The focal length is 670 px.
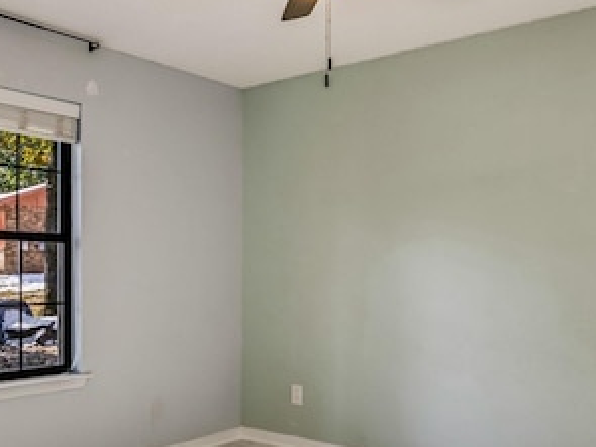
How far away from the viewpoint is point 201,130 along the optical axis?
14.2ft

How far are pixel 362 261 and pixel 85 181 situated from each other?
169 centimetres

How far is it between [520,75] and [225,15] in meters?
1.53

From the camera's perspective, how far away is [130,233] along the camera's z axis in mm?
3800

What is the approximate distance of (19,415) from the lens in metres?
3.13

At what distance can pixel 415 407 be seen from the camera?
384cm

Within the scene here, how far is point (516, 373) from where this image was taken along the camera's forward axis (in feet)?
11.7

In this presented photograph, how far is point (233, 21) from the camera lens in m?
3.43

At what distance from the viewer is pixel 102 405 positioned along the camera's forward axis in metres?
3.56

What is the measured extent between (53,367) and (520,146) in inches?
106

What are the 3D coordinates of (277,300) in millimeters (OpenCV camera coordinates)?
(-145, 510, 4431)

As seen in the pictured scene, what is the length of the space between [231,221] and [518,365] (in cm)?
198

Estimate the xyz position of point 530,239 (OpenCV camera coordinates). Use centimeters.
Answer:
(115, 9, 360)

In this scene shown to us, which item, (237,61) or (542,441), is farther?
(237,61)

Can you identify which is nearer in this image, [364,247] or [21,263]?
[21,263]

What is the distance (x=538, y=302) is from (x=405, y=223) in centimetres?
83

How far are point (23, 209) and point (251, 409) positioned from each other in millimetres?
2083

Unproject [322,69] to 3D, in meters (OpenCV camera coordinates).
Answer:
(0.13, -0.94, 4.33)

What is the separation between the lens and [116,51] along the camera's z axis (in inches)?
149

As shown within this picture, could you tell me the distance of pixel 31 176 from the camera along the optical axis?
11.1 feet
